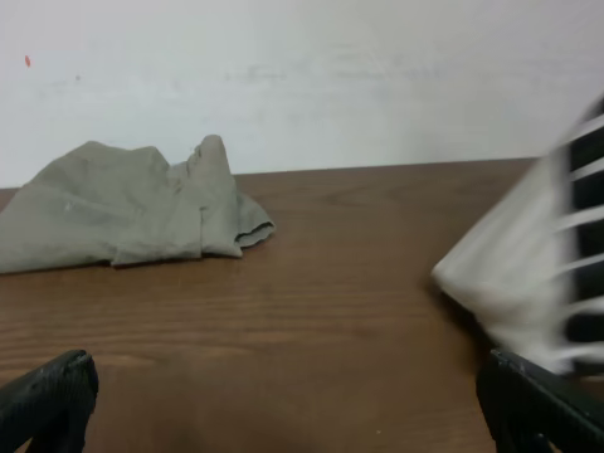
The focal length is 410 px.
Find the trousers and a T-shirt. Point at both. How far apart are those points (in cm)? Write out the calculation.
Trousers: at (123, 220), depth ~ 42.0 cm
T-shirt: at (602, 252), depth ~ 23.4 cm
Gap in the image plane ~ 35.2 cm
Depth gap = 42.0 - 23.4 = 18.6 cm
Straight-line distance = sqrt(gap in the image plane**2 + depth gap**2) = sqrt(35.2**2 + 18.6**2) = 39.8 cm
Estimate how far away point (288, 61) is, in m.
0.558
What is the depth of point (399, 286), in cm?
39.7
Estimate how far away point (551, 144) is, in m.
0.697
